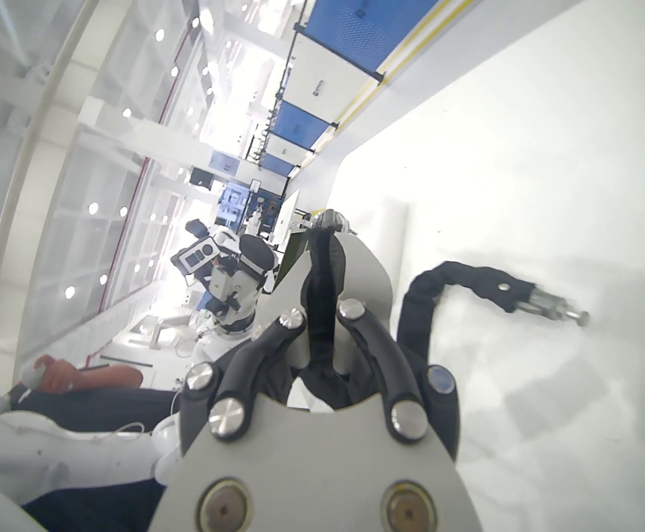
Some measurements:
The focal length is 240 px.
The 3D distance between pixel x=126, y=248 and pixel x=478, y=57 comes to 650.4 centimetres.
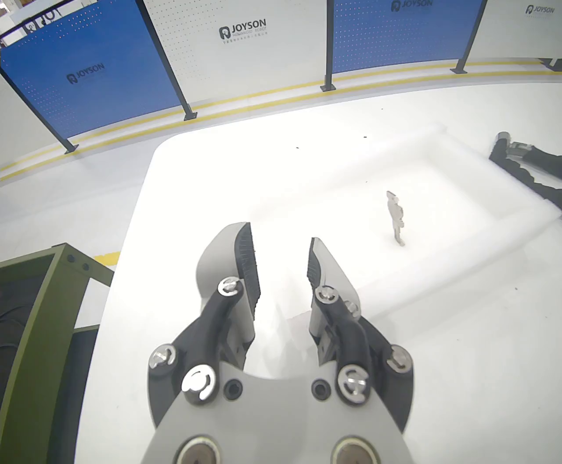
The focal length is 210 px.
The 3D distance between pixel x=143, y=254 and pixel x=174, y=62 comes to 225.9 centimetres.
